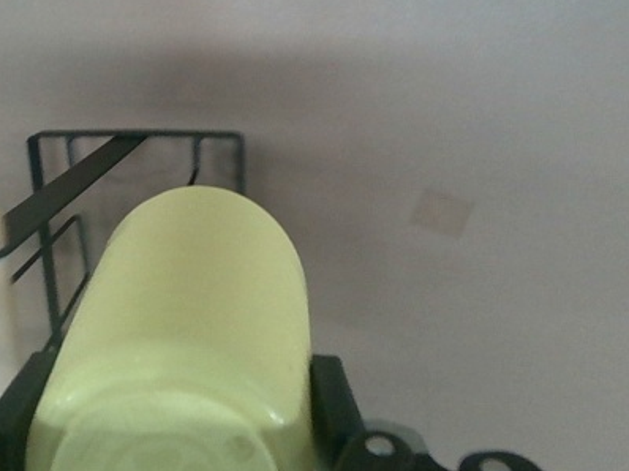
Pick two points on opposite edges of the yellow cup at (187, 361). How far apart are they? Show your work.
Real span ≈ 5.6 cm
Edge pixels: (57, 361), (307, 361)
Span in pixels = 307 - 57 = 250 px
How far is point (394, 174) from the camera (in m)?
0.349
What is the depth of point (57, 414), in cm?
12.1
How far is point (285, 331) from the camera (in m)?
0.145
